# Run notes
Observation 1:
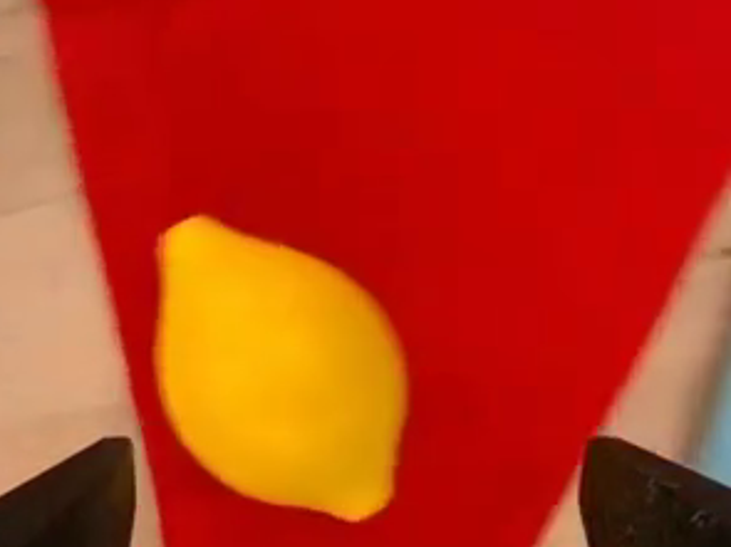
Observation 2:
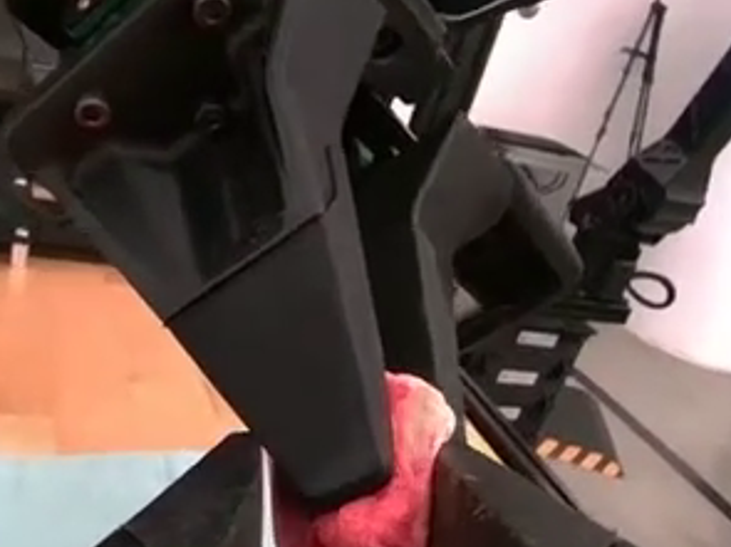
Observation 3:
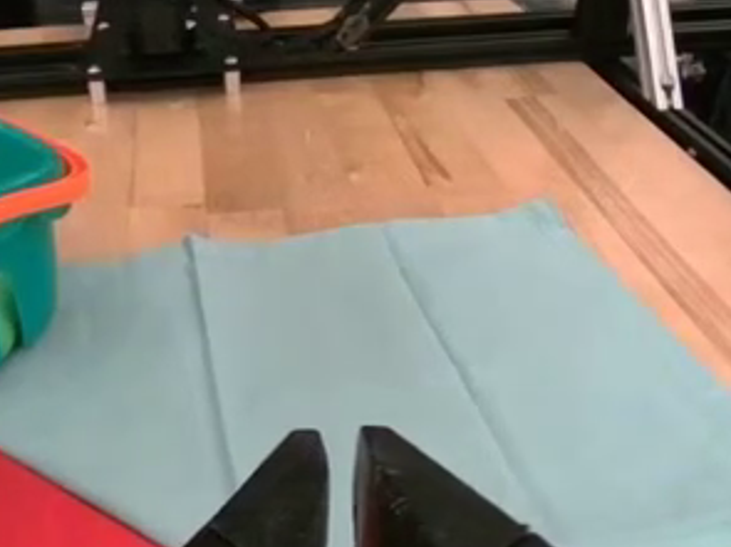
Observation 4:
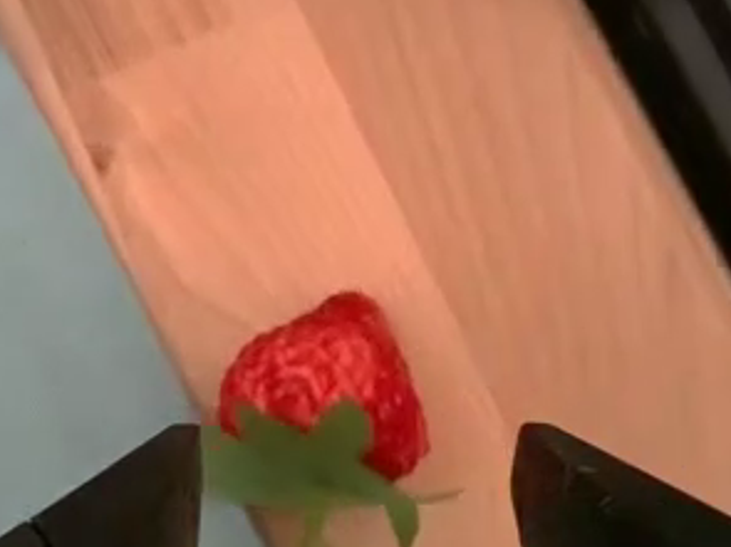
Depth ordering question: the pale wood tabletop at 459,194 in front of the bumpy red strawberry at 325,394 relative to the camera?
no
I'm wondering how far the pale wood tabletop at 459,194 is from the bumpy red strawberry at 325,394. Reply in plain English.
roughly 52 mm
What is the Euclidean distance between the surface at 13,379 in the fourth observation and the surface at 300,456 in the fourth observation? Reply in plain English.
roughly 51 mm
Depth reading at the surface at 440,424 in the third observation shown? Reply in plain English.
Looks like 341 mm.
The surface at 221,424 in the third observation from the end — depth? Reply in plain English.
Approximately 456 mm.
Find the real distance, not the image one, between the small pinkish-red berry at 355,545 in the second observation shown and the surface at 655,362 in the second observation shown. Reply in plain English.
Close to 3219 mm.
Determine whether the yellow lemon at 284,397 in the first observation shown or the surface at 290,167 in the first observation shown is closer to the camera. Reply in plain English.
The yellow lemon at 284,397 in the first observation shown sits closer.
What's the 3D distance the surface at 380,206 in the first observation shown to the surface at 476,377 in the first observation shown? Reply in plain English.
Roughly 40 mm.
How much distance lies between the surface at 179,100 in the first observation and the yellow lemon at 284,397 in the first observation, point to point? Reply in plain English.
My estimate is 70 mm.
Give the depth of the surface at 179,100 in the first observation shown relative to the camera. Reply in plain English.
Close to 166 mm.
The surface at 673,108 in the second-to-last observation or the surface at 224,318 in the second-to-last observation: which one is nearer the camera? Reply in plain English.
the surface at 224,318 in the second-to-last observation
